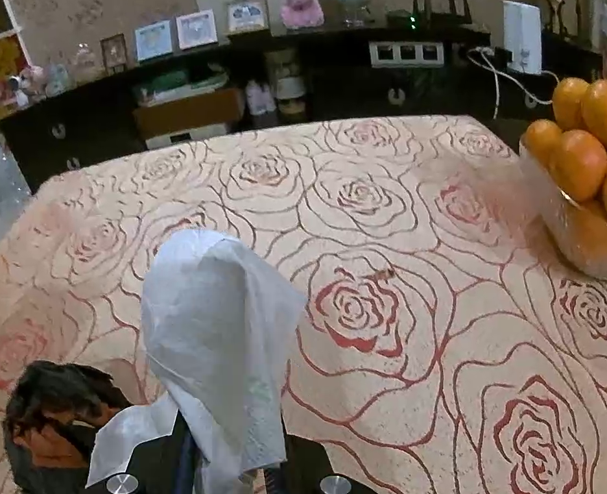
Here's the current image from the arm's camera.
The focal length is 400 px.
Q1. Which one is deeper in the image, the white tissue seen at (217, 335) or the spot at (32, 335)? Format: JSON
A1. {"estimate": "spot at (32, 335)"}

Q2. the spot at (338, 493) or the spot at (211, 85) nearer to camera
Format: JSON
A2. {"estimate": "spot at (338, 493)"}

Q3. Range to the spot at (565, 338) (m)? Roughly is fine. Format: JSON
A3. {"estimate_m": 0.22}

